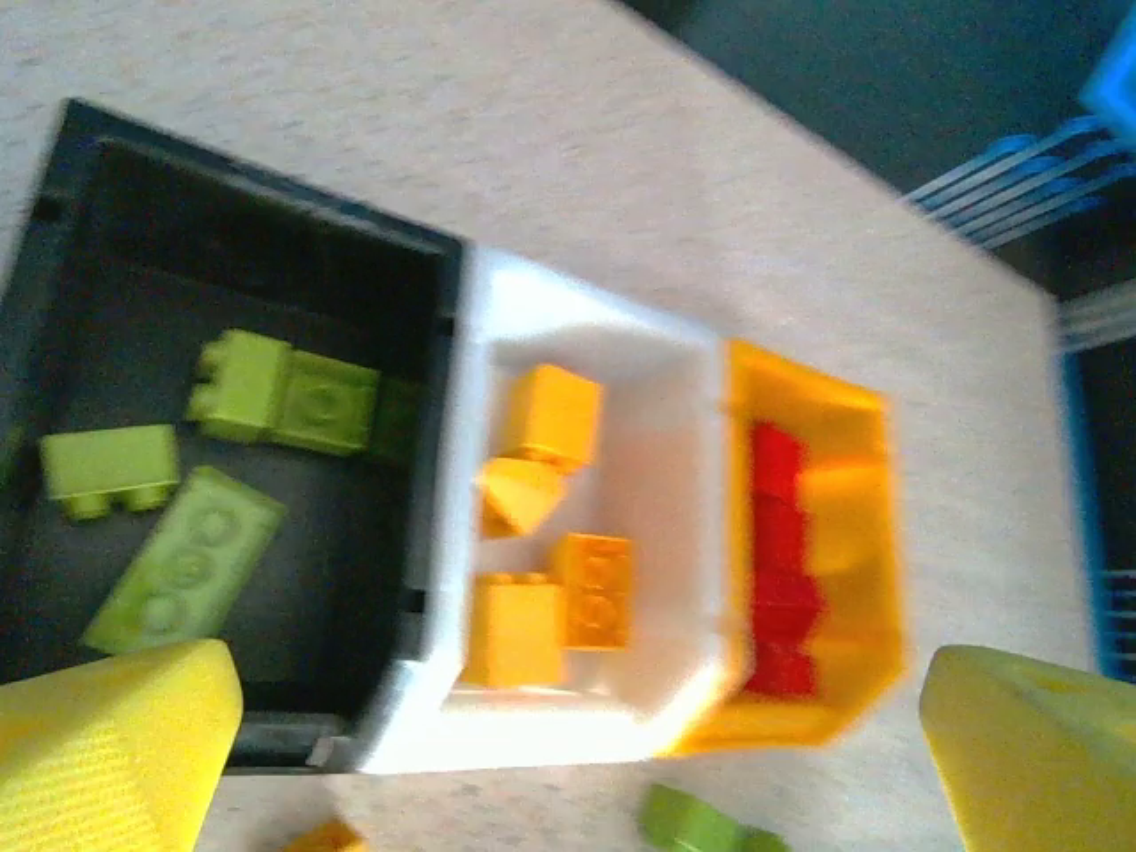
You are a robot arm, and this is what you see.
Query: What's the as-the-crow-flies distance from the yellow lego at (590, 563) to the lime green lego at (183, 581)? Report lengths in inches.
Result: Around 6.1 inches, point to point.
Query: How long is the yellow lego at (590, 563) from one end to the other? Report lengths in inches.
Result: About 1.9 inches.
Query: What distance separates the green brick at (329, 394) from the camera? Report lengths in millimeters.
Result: Roughly 260 millimeters from the viewpoint.
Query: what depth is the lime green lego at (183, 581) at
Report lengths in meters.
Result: 0.231 meters.
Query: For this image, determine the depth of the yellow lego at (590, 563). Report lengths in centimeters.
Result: 29.7 centimeters or so.
